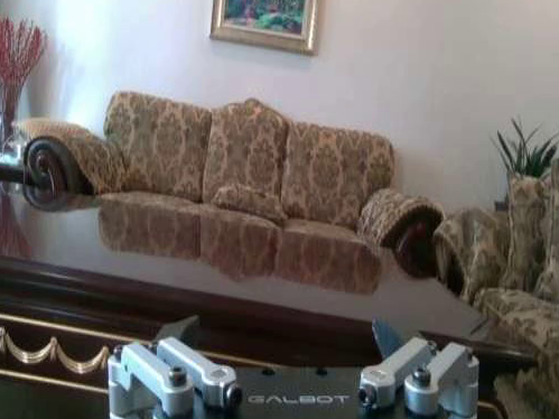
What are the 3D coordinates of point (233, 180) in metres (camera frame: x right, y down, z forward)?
(-0.317, -0.150, 2.498)

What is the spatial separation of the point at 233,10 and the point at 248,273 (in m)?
2.264

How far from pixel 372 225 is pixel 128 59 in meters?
2.080

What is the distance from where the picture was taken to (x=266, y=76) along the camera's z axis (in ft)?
9.258

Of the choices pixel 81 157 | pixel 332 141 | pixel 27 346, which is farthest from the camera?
pixel 332 141

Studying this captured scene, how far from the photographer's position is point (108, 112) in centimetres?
253.7

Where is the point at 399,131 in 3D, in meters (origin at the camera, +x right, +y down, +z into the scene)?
(0.925, -0.455, 2.847)

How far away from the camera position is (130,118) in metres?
2.526

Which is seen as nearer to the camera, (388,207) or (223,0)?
(388,207)

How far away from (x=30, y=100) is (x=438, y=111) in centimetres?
321.4

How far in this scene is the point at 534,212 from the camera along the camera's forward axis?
1559 mm

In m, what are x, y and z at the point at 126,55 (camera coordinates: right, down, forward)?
(-1.206, -0.909, 2.808)

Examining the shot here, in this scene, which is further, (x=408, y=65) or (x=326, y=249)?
(x=408, y=65)

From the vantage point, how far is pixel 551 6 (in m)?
2.795

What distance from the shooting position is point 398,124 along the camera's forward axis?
284.4 cm

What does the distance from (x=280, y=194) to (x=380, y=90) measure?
1.026 m

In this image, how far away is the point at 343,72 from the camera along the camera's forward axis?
9.250 ft

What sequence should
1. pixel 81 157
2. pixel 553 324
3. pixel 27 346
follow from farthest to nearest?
pixel 81 157 > pixel 553 324 > pixel 27 346

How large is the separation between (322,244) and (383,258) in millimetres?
232

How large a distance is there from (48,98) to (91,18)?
586mm

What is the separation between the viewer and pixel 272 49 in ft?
9.218

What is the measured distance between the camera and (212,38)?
280.2cm

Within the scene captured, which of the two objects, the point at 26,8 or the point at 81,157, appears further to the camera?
the point at 26,8
